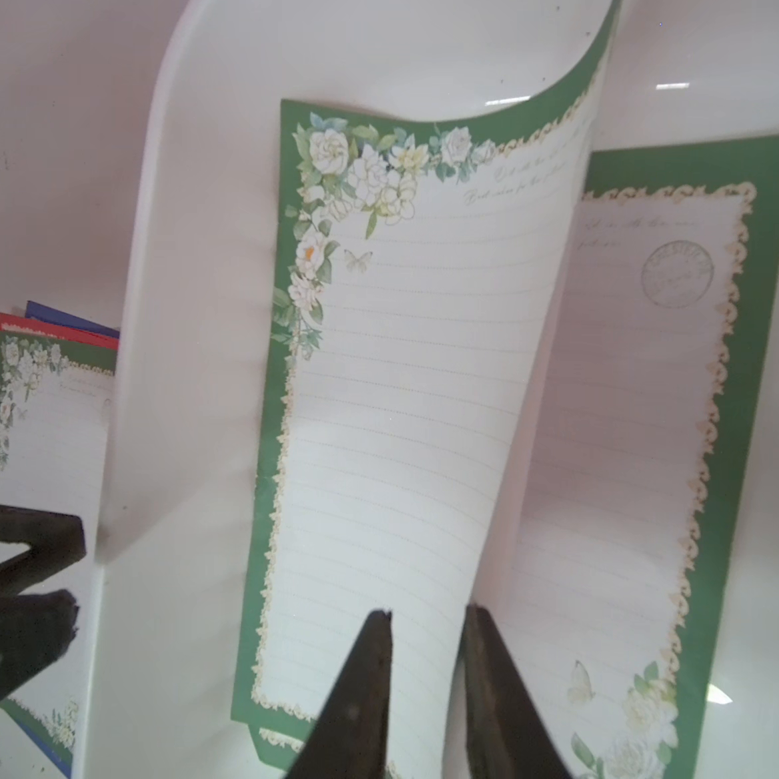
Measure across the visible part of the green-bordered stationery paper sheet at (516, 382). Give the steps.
True size: about 18.3 cm
Endpoints: (268, 362), (754, 403)
Apparent size = sqrt((754 - 268)^2 + (403 - 362)^2) = 488 px
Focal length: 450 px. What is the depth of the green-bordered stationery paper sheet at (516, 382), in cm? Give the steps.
Distance = focal length * true size / apparent size = 450 * 18.3 / 488 = 16.9 cm
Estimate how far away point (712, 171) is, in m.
0.14
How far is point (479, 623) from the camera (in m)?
0.09
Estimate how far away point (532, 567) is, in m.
0.16
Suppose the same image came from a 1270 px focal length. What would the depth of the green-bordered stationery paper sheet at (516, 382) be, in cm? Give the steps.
Distance = focal length * true size / apparent size = 1270 * 18.3 / 488 = 47.6 cm
